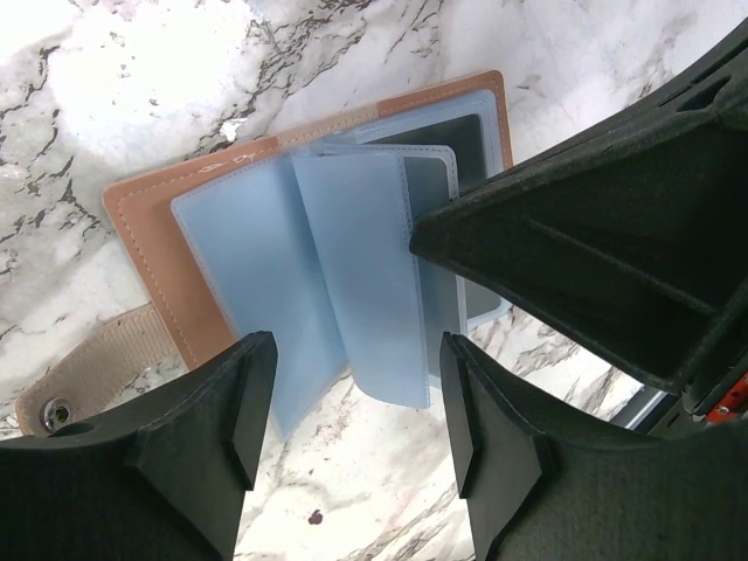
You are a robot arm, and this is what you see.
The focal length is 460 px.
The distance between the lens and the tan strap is 0.159 metres.
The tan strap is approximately 0.021 metres in width.
